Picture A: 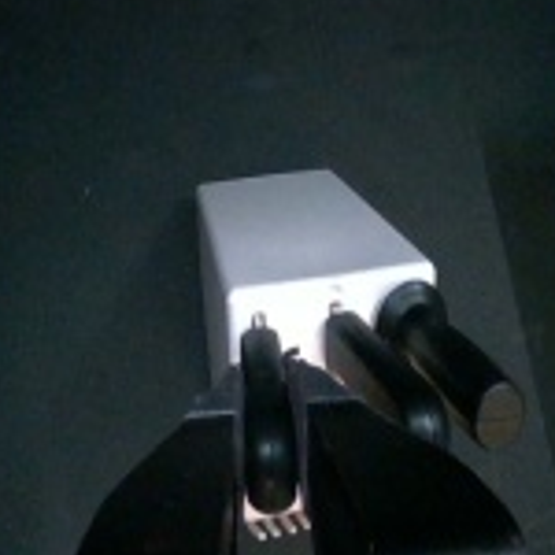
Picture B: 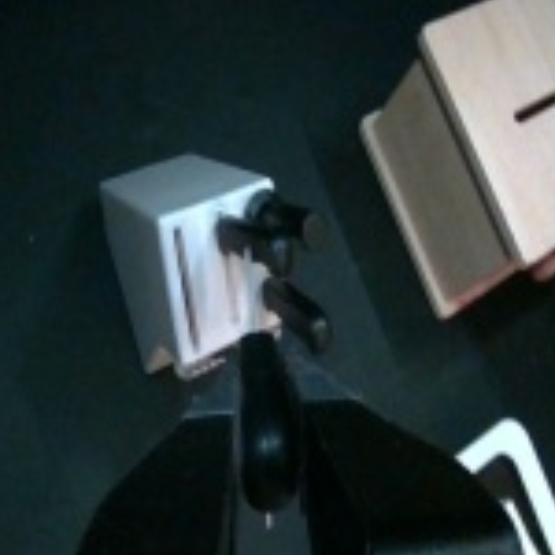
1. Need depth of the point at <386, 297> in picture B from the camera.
19.2 inches.
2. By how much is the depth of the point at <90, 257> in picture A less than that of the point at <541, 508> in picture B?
5.0 inches.
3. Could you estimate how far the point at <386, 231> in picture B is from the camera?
19.9 inches.
